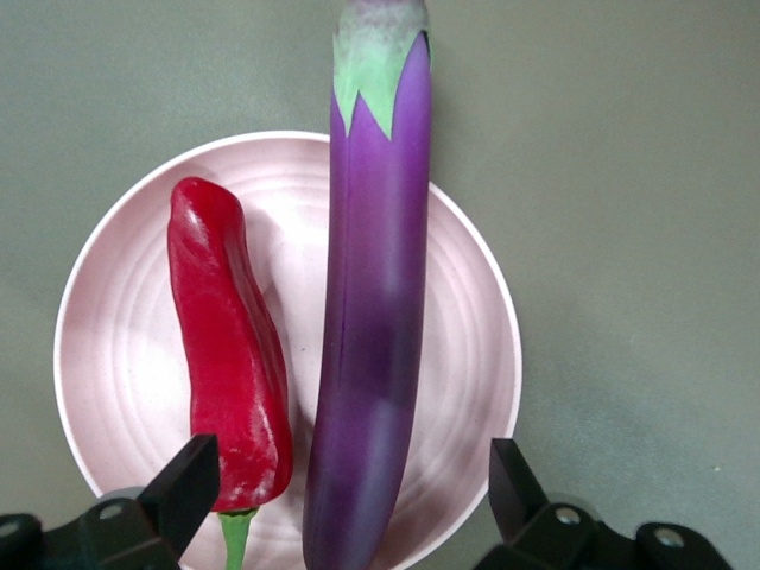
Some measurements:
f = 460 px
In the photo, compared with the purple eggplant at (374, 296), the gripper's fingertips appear lower.
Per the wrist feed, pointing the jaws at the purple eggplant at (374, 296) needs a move up.
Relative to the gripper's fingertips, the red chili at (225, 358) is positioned 5cm to the left, 3cm up and 2cm forward.
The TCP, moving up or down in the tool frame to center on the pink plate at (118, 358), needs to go 3cm up.
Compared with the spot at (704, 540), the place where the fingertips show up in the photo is higher.
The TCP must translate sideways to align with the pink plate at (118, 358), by 11cm to the left.
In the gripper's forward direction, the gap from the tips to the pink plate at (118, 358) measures 5cm.
